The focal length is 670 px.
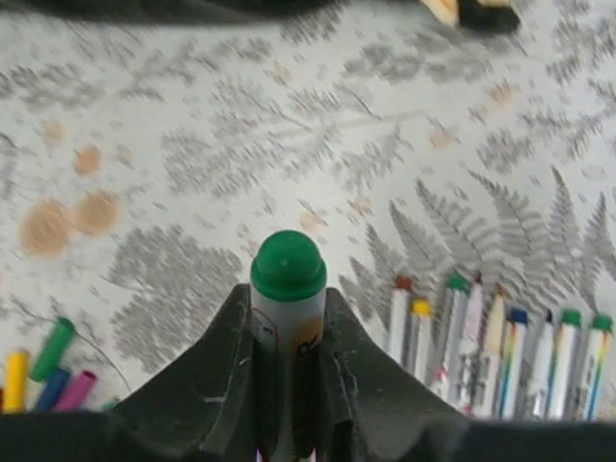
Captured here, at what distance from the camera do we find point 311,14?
0.417 metres

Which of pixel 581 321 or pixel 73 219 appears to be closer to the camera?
pixel 581 321

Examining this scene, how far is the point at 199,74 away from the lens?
433mm

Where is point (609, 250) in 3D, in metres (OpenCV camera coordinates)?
(0.152, 0.010, 0.340)

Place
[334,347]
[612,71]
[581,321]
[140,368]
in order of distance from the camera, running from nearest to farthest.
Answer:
[334,347] → [581,321] → [612,71] → [140,368]

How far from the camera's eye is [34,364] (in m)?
0.413

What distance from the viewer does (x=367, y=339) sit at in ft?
0.358

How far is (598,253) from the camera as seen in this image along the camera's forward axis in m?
0.341

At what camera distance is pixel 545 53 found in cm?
37.0

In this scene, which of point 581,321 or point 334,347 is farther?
point 581,321

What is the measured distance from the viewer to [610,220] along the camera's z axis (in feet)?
1.124

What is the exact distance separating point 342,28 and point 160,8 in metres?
0.119

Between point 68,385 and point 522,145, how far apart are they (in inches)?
12.01

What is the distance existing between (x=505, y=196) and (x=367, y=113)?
94 mm

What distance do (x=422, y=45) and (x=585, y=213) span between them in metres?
0.134

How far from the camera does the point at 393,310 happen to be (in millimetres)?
356

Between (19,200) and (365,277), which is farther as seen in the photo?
(19,200)

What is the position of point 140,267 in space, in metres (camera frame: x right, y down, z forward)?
(-0.105, 0.023, 0.416)

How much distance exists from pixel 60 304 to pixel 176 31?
0.196 meters

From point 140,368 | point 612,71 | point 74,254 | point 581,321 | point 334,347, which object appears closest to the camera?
point 334,347

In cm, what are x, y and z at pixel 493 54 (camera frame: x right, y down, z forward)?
(10.5, -10.0, 37.8)

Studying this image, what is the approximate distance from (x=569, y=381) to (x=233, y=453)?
0.289 metres

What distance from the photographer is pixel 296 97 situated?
409mm
